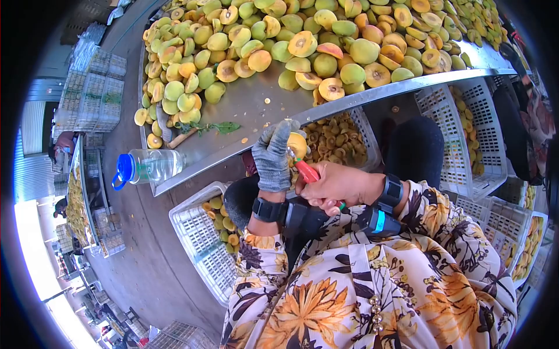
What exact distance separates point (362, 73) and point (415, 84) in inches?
5.13

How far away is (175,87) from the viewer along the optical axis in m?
0.369

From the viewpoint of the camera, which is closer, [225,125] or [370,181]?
[370,181]

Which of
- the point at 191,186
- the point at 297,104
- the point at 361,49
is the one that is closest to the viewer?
the point at 361,49

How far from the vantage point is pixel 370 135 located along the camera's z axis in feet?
1.511

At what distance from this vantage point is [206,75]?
0.381 meters

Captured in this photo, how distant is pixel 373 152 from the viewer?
467 mm

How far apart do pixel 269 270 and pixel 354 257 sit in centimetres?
16.9

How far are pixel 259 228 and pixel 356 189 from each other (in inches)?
6.80

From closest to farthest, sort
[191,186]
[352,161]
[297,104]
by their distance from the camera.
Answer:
[297,104], [352,161], [191,186]

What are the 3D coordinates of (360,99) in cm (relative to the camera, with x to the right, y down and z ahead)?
(14.9, -16.5, 31.9)

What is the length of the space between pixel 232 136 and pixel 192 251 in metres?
0.593

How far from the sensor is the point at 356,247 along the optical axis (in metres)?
0.229

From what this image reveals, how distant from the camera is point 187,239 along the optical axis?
0.705 meters

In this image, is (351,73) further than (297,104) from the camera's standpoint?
No

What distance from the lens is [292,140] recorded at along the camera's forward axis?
285 millimetres

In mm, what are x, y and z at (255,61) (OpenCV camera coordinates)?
(-76, -279, 348)

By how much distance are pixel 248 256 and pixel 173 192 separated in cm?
97.0

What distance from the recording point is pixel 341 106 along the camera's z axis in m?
0.330

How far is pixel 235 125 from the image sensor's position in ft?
1.413

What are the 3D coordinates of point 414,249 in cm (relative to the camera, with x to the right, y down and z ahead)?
(16.2, 8.9, 17.5)

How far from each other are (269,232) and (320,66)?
360 millimetres

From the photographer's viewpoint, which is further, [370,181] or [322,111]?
[322,111]
